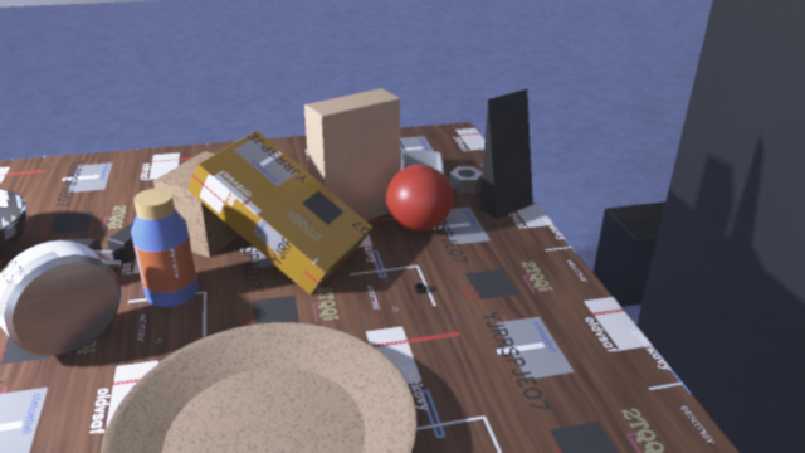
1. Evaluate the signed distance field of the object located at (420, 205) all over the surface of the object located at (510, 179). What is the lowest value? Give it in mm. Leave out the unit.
43
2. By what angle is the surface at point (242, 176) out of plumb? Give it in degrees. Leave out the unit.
59
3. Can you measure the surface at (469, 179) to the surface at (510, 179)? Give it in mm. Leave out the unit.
57
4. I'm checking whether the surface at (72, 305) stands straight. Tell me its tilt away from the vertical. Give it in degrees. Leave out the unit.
0
